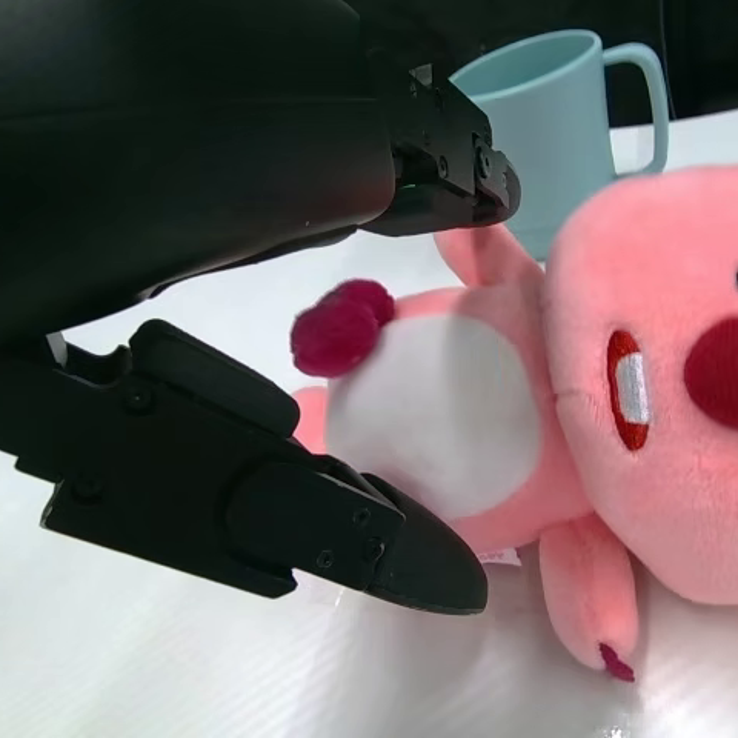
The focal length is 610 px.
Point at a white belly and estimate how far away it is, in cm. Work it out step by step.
Pixel: (435, 415)
Edges: (365, 364), (535, 460)
Size in the image = sqrt((535 - 365)^2 + (460 - 364)^2) = 195 px
Real size: about 4.6 cm
Depth = focal length * real size / size in the image = 610 * 4.6 / 195 = 14.4 cm
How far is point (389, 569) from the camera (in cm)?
10.3
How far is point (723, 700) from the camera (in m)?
0.160
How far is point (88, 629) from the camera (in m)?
0.240
